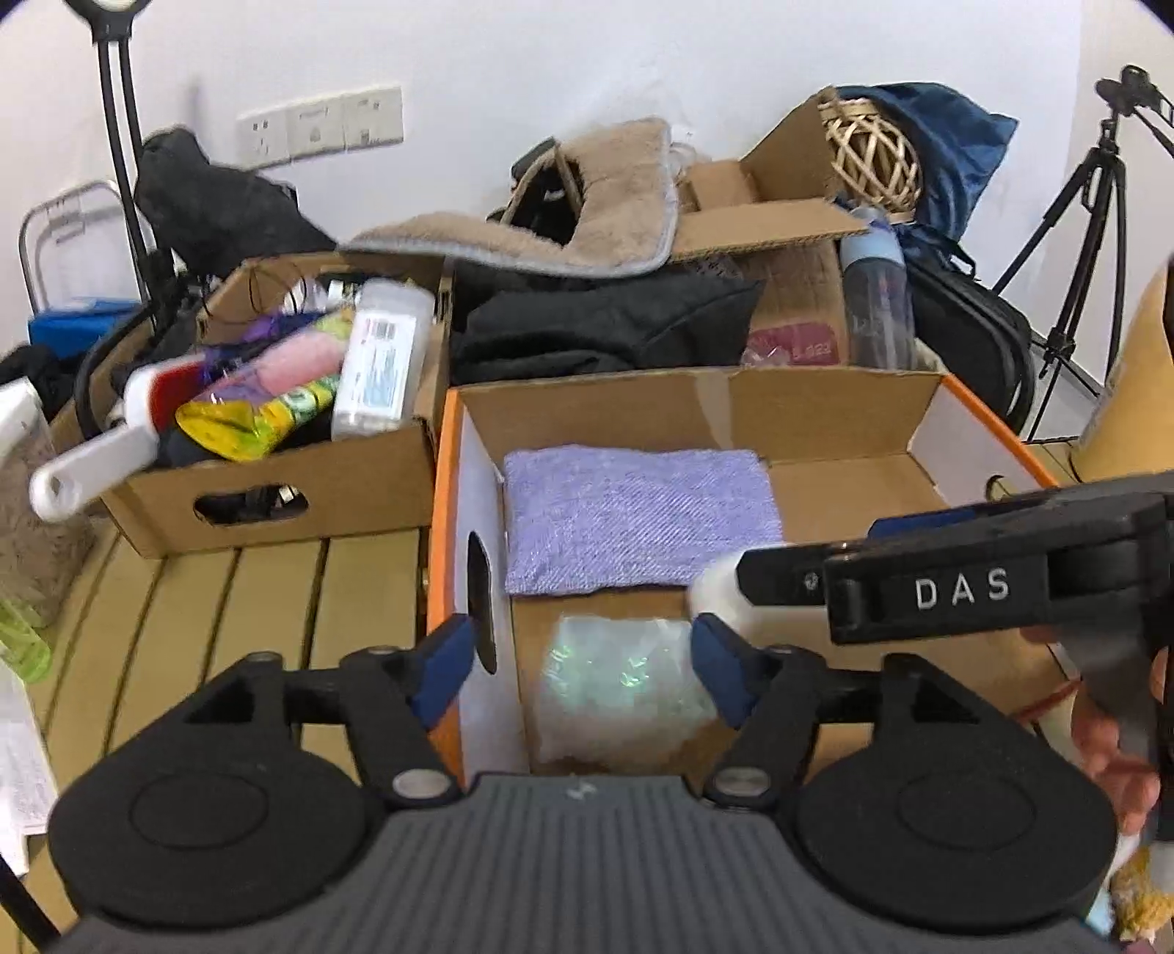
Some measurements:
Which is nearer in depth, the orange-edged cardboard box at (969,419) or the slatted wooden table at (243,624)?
The slatted wooden table.

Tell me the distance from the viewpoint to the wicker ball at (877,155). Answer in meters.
About 0.578 meters.

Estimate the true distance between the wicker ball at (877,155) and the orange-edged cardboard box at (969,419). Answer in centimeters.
About 53.4 centimeters.

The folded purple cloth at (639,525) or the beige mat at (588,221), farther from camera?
The beige mat.

